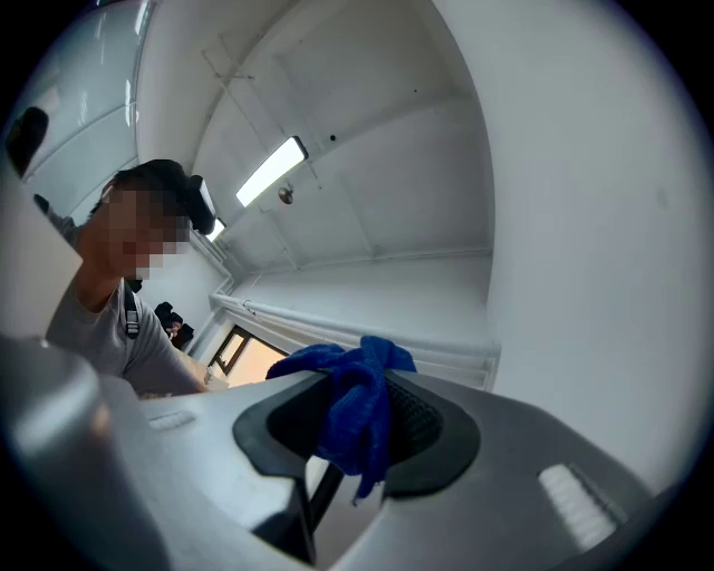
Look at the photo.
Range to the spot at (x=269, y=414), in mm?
~50 mm

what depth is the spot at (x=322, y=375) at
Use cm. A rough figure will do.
~9 cm

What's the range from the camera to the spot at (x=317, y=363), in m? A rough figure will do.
~0.10 m

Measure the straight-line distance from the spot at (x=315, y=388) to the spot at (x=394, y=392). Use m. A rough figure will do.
~0.04 m

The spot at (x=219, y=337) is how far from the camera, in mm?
~3132 mm

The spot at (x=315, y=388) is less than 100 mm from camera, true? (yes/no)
yes

